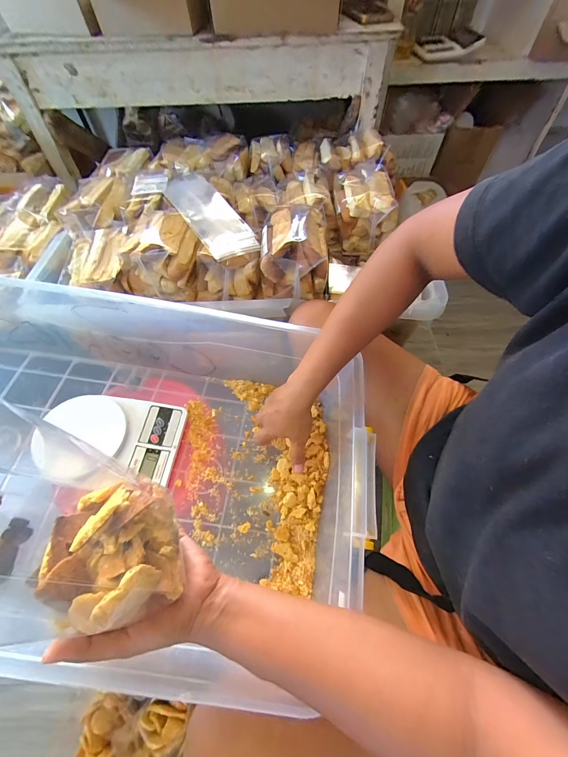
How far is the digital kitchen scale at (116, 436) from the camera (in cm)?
49.1
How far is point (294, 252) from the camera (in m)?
0.51
